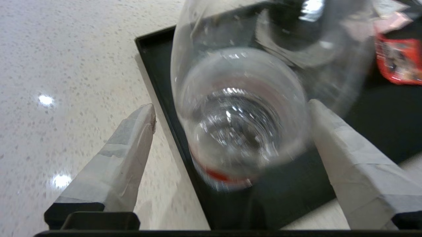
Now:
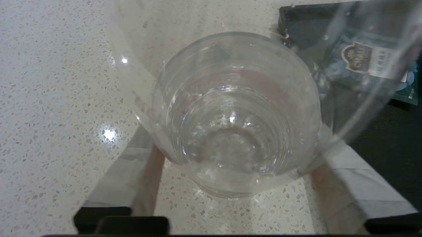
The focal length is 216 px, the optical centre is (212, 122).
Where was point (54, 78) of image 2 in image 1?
out of view
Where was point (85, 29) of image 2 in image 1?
out of view
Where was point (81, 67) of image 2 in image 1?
out of view
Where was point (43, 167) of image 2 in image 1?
out of view
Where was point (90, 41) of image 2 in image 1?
out of view
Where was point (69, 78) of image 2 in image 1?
out of view
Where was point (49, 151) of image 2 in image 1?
out of view
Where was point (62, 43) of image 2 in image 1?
out of view
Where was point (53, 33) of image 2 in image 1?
out of view
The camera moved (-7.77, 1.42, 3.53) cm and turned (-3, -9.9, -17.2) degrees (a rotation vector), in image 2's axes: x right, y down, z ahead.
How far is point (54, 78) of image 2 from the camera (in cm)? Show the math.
In image 1: out of view, so can't triangulate
Depth ~ 22.9 cm
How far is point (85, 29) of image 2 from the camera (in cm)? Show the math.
In image 1: out of view, so can't triangulate
Depth ~ 25.1 cm
